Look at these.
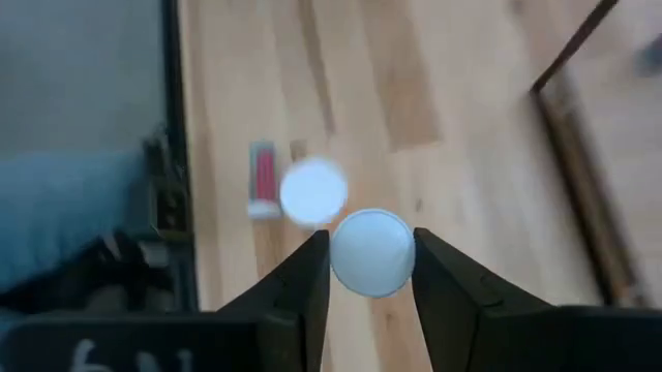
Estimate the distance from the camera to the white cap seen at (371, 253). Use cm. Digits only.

9.6

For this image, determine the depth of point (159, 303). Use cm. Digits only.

28.3

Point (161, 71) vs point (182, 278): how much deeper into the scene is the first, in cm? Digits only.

4.7

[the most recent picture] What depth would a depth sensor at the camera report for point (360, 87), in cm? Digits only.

29.8

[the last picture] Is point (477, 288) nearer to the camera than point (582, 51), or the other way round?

point (477, 288)

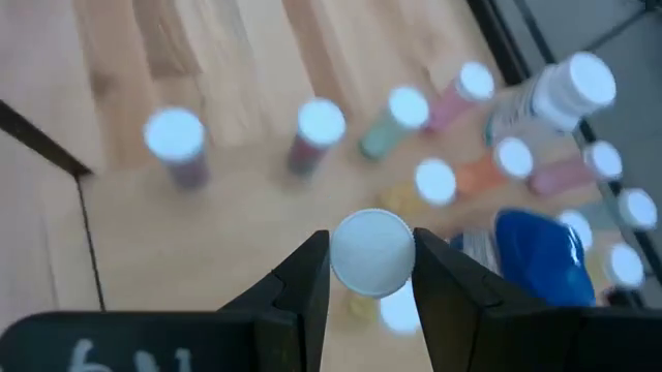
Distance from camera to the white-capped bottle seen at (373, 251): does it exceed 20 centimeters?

No.

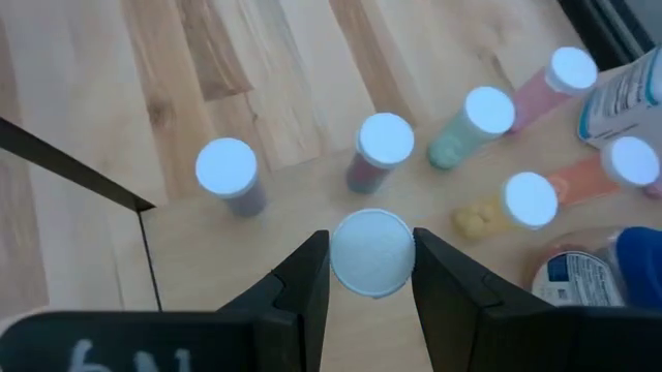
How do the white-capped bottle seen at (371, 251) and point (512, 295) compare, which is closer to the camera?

point (512, 295)

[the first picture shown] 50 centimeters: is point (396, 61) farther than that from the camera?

No.

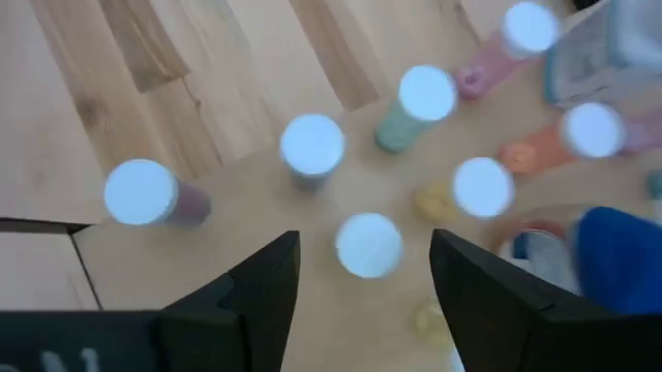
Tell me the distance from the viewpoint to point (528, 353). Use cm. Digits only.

6.0

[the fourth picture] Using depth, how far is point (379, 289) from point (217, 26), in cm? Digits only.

22.2

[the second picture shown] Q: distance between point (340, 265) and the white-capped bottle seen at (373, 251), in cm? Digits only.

1.0

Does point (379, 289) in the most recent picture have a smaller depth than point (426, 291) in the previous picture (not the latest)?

No.

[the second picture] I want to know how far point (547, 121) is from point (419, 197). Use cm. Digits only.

12.8

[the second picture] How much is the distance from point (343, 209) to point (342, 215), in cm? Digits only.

0.5

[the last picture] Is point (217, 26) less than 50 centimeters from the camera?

Yes.

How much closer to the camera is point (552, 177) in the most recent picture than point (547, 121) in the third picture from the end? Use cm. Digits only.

3.5

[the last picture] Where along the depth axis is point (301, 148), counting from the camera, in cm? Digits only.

13.7

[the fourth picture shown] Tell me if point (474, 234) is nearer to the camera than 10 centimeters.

No.

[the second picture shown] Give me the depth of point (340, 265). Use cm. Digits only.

9.6

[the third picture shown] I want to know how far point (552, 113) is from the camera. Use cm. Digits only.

23.3

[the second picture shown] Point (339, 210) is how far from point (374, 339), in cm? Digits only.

8.9

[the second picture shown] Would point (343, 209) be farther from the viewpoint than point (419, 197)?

Yes.

